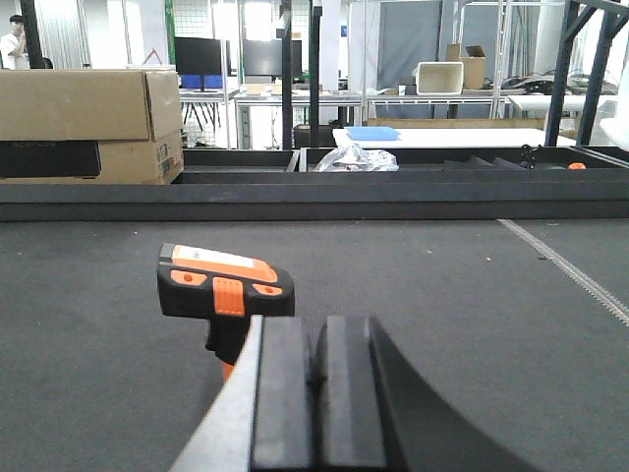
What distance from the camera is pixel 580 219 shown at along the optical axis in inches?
38.79

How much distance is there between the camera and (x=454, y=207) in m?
1.00

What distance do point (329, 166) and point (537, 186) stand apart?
2.702 ft

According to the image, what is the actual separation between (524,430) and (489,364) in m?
0.10

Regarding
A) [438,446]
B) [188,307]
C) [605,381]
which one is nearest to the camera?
[438,446]

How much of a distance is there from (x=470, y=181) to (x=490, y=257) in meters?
0.30

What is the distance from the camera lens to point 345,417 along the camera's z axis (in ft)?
0.27

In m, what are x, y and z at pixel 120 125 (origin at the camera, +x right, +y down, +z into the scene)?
(-0.387, -0.195, 0.980)

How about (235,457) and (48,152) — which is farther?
(48,152)

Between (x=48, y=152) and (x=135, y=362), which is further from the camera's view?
(x=48, y=152)

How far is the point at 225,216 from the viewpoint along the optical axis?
1009 millimetres

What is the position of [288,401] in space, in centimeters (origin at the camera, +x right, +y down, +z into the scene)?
(-0.4, 3.1, 8.5)

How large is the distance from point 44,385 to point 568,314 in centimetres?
61.9

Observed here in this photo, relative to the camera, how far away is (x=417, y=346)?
1.862 ft

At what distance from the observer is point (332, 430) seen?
0.267 ft

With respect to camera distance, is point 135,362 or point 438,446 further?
point 135,362

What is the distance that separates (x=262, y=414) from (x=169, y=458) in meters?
0.39

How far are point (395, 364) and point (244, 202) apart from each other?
0.92 meters

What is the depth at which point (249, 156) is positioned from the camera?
1.78 metres

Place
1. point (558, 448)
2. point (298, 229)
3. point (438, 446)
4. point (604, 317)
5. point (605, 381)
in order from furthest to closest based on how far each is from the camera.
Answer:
point (298, 229)
point (604, 317)
point (605, 381)
point (558, 448)
point (438, 446)

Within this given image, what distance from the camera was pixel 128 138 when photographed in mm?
990

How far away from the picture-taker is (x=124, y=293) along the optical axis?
2.315 ft

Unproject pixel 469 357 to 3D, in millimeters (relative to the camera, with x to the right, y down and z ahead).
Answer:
(172, 150, 546)
